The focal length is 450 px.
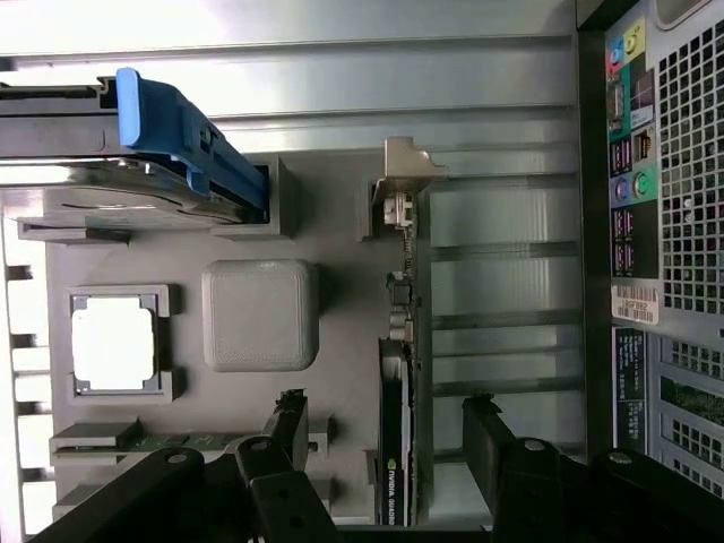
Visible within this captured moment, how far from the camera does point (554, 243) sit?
10.08 inches

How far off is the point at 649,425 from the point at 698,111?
165 millimetres

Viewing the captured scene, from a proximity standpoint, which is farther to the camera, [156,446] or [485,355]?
[485,355]

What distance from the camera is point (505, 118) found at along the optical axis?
25.4 centimetres

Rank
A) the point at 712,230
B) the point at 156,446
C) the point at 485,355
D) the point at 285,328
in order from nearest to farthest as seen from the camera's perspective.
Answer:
1. the point at 285,328
2. the point at 712,230
3. the point at 156,446
4. the point at 485,355

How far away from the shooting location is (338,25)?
0.253 metres

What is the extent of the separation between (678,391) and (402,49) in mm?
235

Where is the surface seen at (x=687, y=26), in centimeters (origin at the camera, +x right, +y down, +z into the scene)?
(13.6, -10.4, 18.4)

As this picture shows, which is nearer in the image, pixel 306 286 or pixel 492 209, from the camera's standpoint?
pixel 306 286

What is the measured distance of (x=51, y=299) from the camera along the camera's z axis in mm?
252

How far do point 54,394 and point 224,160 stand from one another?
198 mm

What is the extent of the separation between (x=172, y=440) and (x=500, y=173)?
0.778 feet

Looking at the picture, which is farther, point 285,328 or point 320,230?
point 320,230

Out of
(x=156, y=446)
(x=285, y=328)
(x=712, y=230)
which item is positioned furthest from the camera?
(x=156, y=446)

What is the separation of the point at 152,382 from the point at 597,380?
0.805 feet

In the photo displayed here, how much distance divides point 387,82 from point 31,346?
26.1 cm

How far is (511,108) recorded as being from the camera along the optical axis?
254 millimetres

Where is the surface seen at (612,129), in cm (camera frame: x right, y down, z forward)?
(13.1, -7.7, 23.0)

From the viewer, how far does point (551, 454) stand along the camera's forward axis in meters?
0.100

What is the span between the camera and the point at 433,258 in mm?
258

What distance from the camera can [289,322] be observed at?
112mm

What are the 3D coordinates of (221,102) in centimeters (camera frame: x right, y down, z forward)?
(-8.1, -10.1, 25.6)

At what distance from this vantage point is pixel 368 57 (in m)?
0.254
